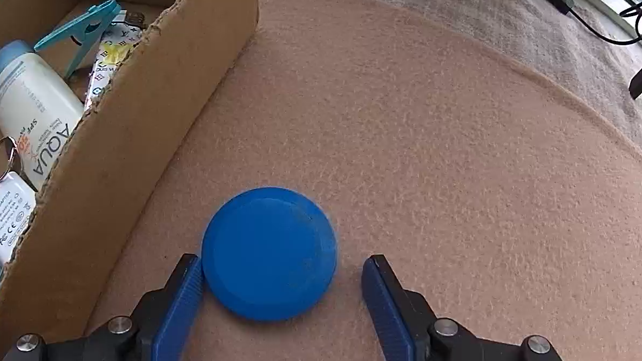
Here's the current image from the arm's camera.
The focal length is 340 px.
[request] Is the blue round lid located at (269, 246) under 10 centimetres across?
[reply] yes
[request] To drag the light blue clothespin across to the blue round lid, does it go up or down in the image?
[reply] down
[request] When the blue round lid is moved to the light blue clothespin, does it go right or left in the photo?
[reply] left
